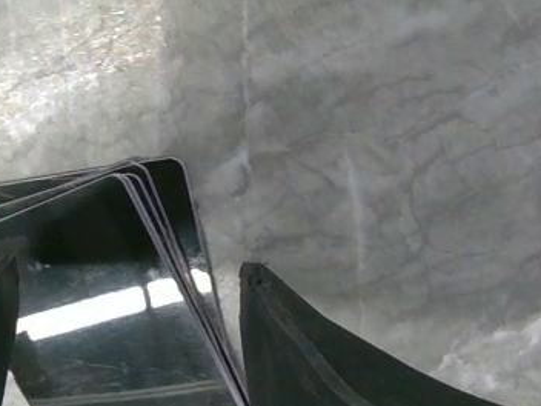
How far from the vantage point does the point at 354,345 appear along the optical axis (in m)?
0.098

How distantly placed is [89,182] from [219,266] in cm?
3.6

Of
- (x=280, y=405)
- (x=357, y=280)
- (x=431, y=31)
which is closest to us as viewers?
(x=280, y=405)

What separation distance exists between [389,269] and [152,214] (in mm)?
52

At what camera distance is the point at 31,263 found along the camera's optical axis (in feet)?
0.476

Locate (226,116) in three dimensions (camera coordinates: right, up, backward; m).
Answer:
(-0.010, 0.018, -0.141)

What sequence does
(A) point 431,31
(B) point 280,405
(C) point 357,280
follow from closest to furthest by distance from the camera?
1. (B) point 280,405
2. (A) point 431,31
3. (C) point 357,280

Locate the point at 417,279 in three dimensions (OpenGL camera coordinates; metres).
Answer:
(0.031, -0.016, -0.151)

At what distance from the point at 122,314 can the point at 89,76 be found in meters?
0.054

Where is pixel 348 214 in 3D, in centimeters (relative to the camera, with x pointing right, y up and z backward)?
(1.6, -0.2, -14.7)

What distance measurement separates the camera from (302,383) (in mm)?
87

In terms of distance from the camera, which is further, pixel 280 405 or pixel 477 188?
pixel 477 188

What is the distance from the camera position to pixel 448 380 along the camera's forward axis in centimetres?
15.9

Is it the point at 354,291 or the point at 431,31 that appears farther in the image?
the point at 354,291

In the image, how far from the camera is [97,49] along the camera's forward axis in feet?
0.454

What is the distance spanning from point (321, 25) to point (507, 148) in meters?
0.043

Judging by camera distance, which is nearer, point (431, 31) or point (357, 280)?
point (431, 31)

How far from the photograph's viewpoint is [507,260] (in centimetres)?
14.7

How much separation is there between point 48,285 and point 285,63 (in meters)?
0.072

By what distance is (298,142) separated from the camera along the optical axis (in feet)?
0.466

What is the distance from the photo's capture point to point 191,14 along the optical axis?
0.134 m

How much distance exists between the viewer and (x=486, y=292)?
5.93 inches
